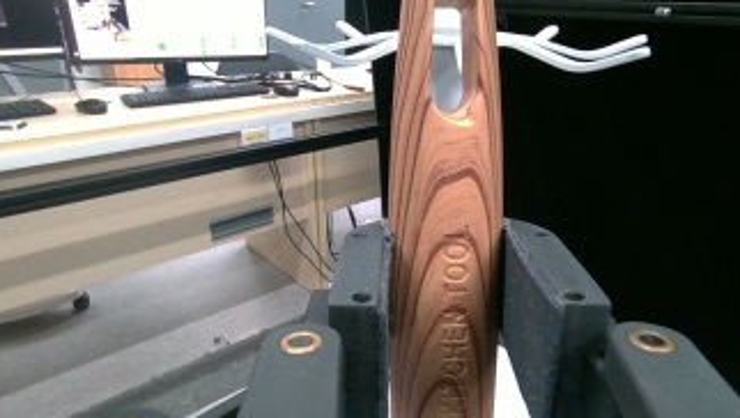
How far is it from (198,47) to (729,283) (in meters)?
1.664

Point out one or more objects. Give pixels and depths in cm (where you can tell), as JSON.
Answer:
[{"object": "handle", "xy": [446, 244], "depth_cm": 9.6}, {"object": "white hooks", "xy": [582, 58]}, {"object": "keyboard", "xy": [205, 90], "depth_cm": 166.9}, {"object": "black curtain", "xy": [711, 210], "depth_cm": 99.7}]

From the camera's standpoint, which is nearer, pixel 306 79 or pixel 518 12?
pixel 518 12

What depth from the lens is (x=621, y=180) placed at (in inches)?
44.33

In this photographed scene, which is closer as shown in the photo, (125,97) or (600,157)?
(600,157)

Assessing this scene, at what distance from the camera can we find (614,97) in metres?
1.093

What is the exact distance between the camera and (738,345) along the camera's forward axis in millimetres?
1011

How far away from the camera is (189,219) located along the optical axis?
152.4 cm

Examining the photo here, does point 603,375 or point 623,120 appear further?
point 623,120

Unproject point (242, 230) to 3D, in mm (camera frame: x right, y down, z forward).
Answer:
(-413, 73, 1643)

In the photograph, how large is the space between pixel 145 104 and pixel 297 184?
0.513 m

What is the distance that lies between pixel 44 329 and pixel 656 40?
2.009 metres

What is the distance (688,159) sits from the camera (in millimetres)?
1010

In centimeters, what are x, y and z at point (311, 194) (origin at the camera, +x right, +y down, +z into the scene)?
(-20.2, -5.0, 175.6)

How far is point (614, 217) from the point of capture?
115.8 centimetres

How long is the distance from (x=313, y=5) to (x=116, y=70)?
136.89 inches

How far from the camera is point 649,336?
0.068 m

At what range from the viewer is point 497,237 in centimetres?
9.9
